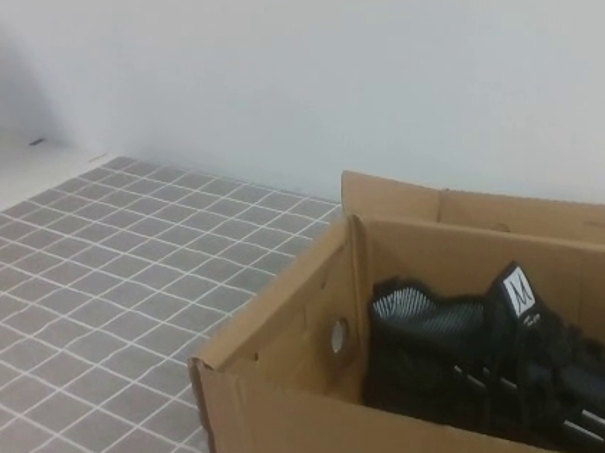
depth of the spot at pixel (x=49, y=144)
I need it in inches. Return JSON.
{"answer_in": 49.9}
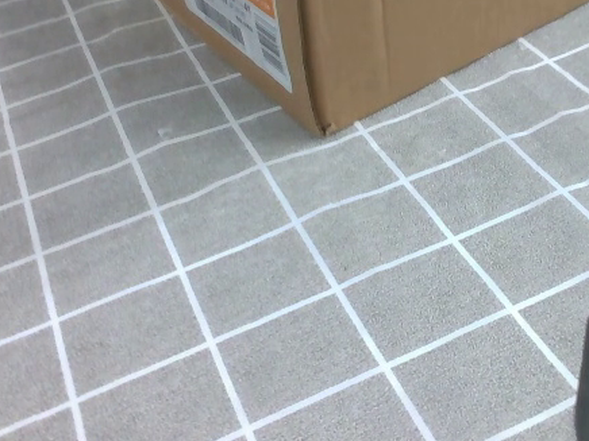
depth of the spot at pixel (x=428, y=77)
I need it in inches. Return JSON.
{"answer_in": 14.4}
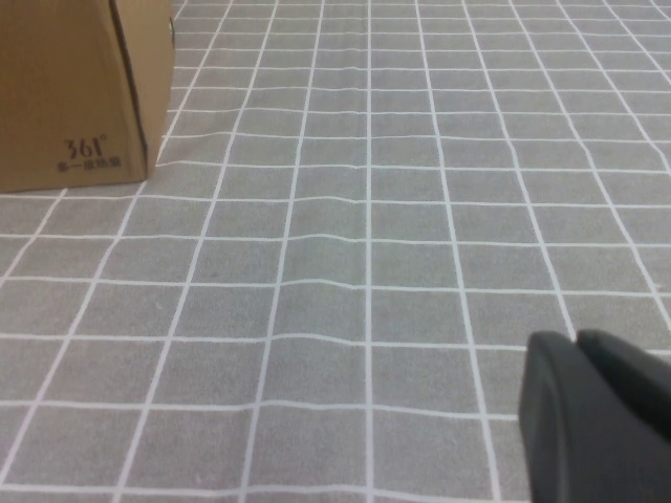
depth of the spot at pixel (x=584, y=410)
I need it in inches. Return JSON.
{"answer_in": 3.1}
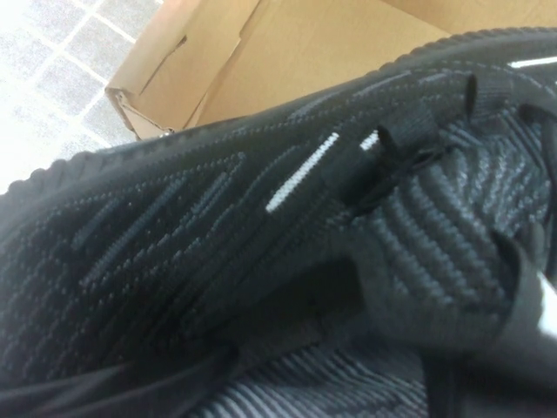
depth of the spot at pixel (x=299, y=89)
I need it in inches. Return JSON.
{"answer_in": 15.8}
